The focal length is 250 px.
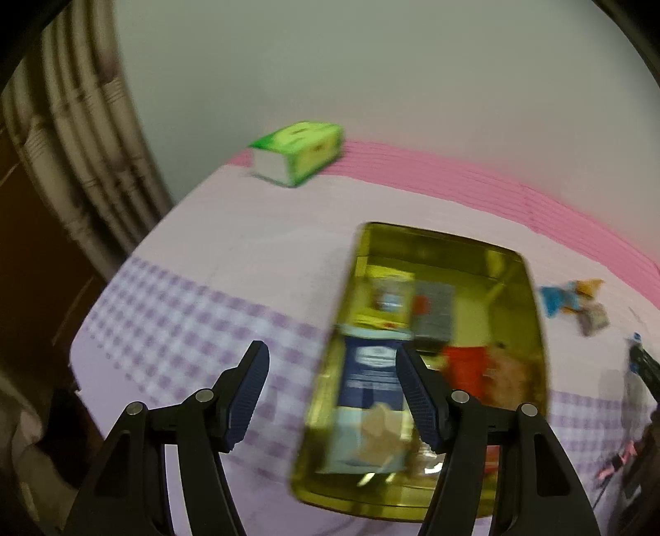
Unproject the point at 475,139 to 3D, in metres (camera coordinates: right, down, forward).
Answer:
(0.258, -0.249, 0.351)

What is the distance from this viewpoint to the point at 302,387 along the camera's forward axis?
0.620 ft

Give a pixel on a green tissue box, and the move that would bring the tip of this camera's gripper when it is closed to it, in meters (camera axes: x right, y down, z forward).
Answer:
[299, 153], offset (-0.044, -0.212, 0.195)

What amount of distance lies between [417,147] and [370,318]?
1.209 feet

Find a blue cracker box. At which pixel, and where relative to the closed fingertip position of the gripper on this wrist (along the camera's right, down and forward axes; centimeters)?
(369, 375), offset (2.9, 3.7, 4.8)

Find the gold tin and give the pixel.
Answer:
(532, 285)

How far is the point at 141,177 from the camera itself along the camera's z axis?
664mm

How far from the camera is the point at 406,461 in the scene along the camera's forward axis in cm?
13.8

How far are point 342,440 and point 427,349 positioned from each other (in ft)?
0.33

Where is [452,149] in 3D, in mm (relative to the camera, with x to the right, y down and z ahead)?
(224, -239, 386)

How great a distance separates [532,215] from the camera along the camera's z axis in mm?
317

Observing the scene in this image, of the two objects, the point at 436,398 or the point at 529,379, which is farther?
the point at 529,379

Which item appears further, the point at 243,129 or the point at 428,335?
the point at 243,129

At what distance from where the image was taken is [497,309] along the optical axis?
222 mm

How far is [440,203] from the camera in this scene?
32.8cm

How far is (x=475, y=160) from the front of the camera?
1.245ft

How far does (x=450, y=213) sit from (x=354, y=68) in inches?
12.10

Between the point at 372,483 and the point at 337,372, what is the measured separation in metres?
0.09

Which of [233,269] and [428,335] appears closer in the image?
[428,335]

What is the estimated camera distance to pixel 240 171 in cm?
40.1

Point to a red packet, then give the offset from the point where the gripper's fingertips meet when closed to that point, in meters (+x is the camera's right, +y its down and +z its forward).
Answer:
[464,365], offset (0.102, 0.031, 0.036)
